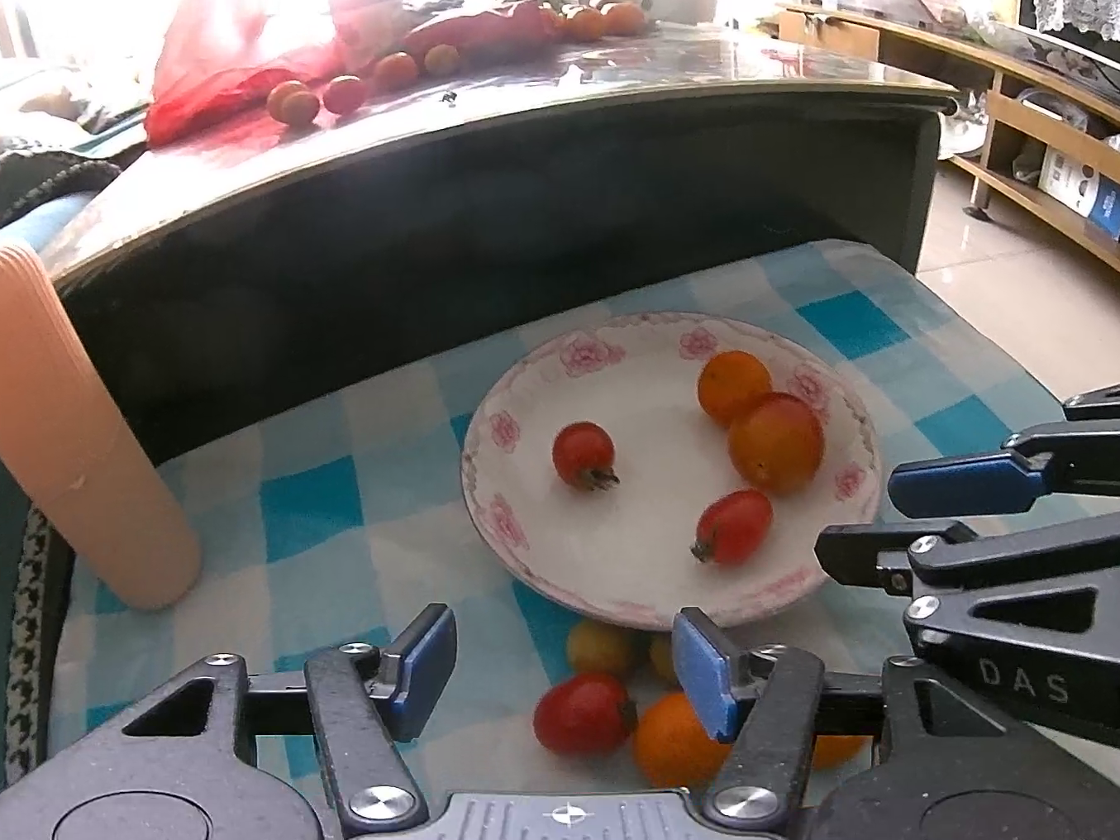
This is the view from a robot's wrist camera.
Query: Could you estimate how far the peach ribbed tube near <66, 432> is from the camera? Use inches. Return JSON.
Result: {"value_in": 7.2}
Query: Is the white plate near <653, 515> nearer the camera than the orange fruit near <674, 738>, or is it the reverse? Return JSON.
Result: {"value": "orange fruit"}
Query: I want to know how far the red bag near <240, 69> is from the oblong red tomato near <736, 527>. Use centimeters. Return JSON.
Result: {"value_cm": 69.0}
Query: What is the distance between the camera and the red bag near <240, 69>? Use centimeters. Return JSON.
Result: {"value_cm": 50.1}
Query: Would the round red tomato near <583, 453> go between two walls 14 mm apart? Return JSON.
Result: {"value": false}
